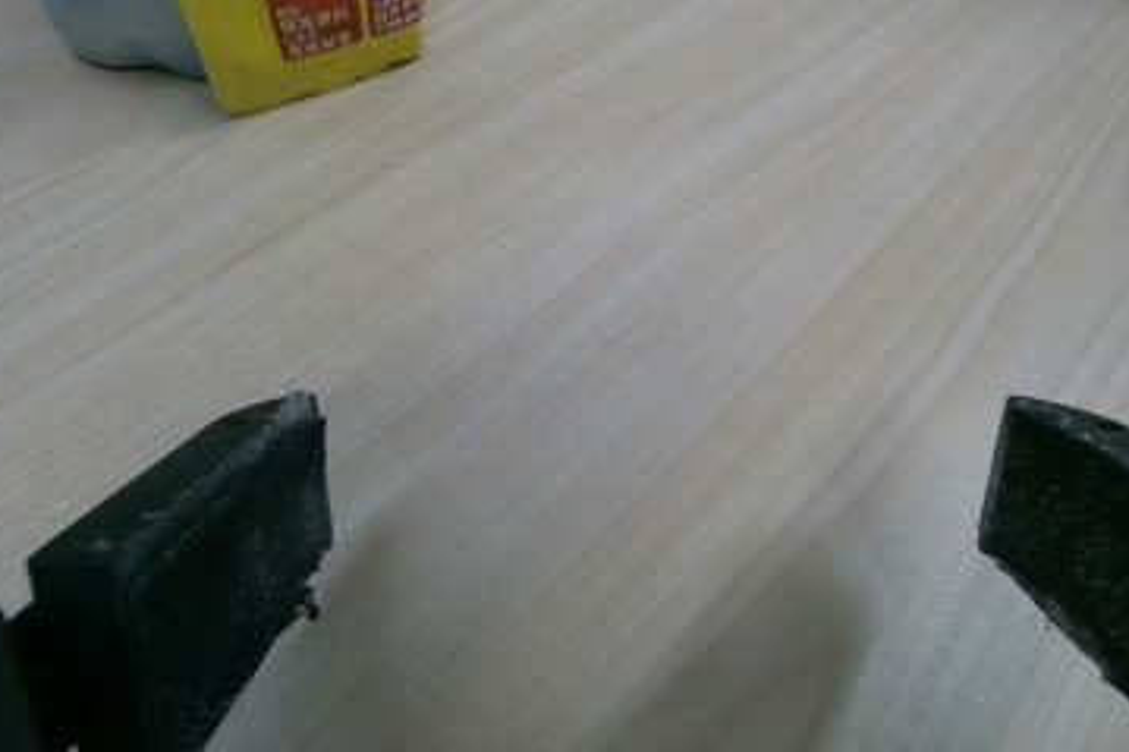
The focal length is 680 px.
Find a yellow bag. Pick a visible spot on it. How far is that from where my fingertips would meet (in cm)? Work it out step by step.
Where the fingertips would meet: at (656, 413), depth ≈ 11.2 cm
Yellow bag: at (287, 48), depth ≈ 13.4 cm
Forward = object depth - fingertip depth = 13.4 - 11.2 = 2.2 cm
Right of the fingertips ≈ -7.1 cm
Down from the fingertips ≈ -7.1 cm
Total distance = √(forward² + right² + down²) = √(2.2² + (-7.1)² + (-7.1)²) = 10.3 cm
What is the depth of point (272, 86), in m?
0.140
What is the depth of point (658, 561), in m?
0.110
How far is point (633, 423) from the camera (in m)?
0.121
